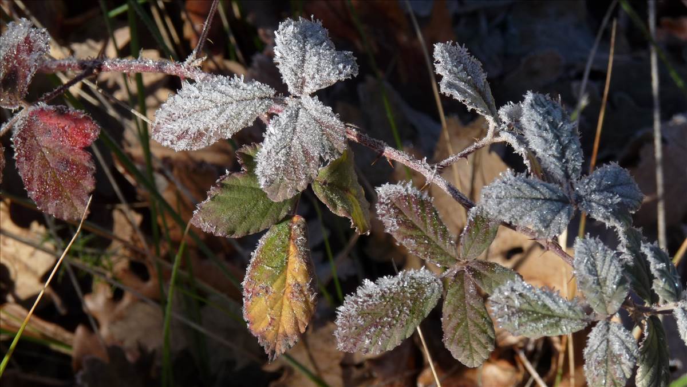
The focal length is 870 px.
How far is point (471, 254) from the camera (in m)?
0.257
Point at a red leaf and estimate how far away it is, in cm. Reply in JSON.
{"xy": [55, 158], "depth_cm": 26.7}
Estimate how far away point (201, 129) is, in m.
0.245
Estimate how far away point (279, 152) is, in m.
0.238
